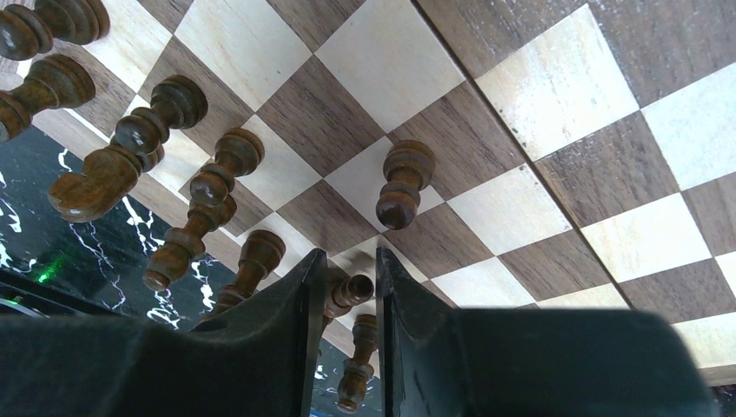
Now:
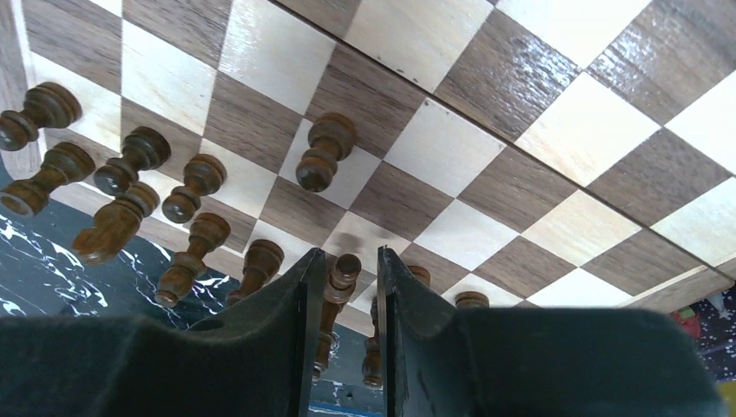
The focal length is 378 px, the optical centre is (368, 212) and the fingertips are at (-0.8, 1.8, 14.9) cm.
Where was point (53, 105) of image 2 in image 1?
[79, 15]
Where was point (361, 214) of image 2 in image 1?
[392, 241]
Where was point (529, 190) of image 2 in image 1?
[567, 270]
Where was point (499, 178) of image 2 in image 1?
[547, 253]
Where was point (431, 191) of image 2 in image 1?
[476, 243]
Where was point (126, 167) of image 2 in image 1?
[158, 123]
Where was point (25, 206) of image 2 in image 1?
[2, 128]
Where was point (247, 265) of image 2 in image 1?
[247, 257]
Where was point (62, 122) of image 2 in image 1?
[82, 38]
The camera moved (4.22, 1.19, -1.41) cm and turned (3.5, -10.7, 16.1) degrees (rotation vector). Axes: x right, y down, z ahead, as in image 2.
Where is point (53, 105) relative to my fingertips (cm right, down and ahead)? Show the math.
Match in image 1: (79, 15)
Lens distortion: small
Corrected for the turn = (79, 15) rotated by (-3.5, 10.7, -16.1) degrees = (149, 130)
Parallax in x = 149 - 53 = 96 px
Pixels from centre = 149 - 368 = -219 px
Depth = (focal length × move right - pixels from centre × move ahead) / parallax = (378 × 4.22 - (-219) × (-1.41)) / 96 = (1595.16 - 308.79) / 96 = 1286.37 / 96 = 13.4 cm
Right of the camera ≈ -11.4 cm
Down from the camera ≈ -3.8 cm
Offset = (right, down, depth) - fingertips = (-11.4, -3.8, 13.4) - (-0.8, 1.8, 14.9) = (-10.6, -5.6, -1.5) cm
If I closed now, would that point be between the fingertips? no
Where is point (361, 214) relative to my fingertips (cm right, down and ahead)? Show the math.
Match in image 1: (392, 241)
Lens distortion: small
Corrected for the turn = (392, 241) rotated by (-3.5, 10.7, -16.1) degrees = (475, 247)
Parallax in x = 475 - 361 = 114 px
Pixels from centre = 475 - 368 = 107 px
Depth = (focal length × move right - pixels from centre × move ahead) / parallax = (378 × 4.22 - 107 × (-1.41)) / 114 = (1595.16 - (-150.87)) / 114 = 1746.03 / 114 = 15.3 cm
Right of the camera = (x - centre x) × depth / focal length = (361 - 368) × 15.3 / 378 = -0.3 cm
Down from the camera = (y - centre y) × depth / focal length = (214 - 212) × 15.3 / 378 = 0.1 cm
Offset = (right, down, depth) - fingertips = (-0.3, 0.1, 15.3) - (-0.8, 1.8, 14.9) = (0.5, -1.7, 0.4) cm
If I closed now, would that point be between the fingertips? no
